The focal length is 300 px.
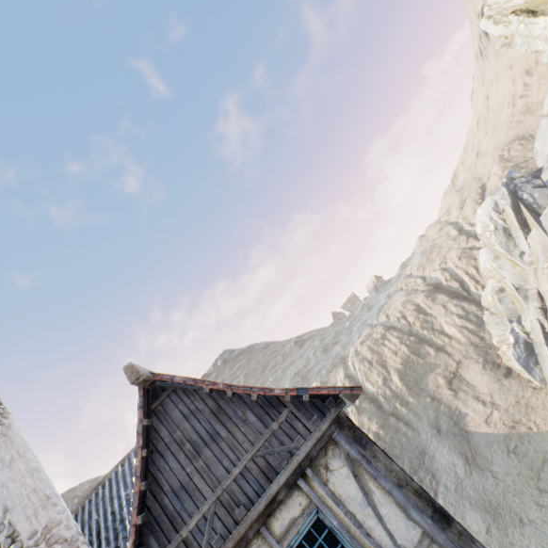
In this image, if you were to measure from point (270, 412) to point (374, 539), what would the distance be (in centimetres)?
230

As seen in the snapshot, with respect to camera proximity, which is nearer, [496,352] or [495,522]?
[495,522]

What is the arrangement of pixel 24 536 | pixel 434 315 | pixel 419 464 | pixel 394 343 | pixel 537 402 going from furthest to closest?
pixel 394 343
pixel 434 315
pixel 419 464
pixel 537 402
pixel 24 536

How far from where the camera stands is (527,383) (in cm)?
2270

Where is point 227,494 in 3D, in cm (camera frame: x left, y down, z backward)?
(75, 350, -486)

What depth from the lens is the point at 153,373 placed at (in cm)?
551

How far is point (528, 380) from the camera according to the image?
74.7 ft

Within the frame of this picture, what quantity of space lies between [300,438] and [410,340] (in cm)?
3672

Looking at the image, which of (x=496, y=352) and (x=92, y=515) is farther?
(x=496, y=352)

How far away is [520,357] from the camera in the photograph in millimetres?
23903

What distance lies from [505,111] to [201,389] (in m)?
61.8

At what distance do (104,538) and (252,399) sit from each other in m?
4.43

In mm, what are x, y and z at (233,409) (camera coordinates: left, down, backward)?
(719, 2404, -5426)

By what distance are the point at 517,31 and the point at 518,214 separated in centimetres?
1350

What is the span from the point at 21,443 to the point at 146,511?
8.73ft

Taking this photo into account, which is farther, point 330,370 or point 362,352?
point 330,370

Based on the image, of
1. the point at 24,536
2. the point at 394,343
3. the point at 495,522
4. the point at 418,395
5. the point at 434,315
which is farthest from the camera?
the point at 394,343

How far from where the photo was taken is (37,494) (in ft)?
16.0

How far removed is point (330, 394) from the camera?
5.35m

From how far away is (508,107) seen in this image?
45822 mm

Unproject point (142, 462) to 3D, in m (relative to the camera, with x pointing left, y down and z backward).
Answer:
(2.14, 3.06, -4.92)

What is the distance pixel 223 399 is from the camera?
5.50m

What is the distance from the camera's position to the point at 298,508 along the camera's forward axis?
4868 mm
